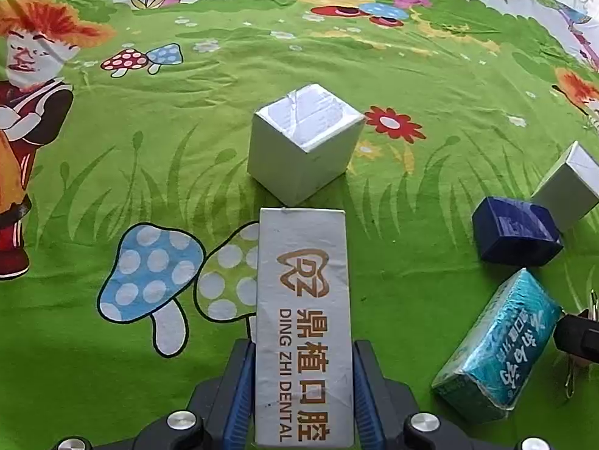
The labelled white carton located at column 305, row 373 — how wide is it in reality? Reply in plain English.
To grasp the labelled white carton located at column 305, row 373, the gripper must open about 2.9 cm.
Looking at this photo, is the labelled white carton located at column 305, row 373 or the green cartoon sheet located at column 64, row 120 farther from where the picture was taken? Reply in plain English.
Between the green cartoon sheet and the labelled white carton located at column 305, row 373, the one that lies farther from the camera is the green cartoon sheet.
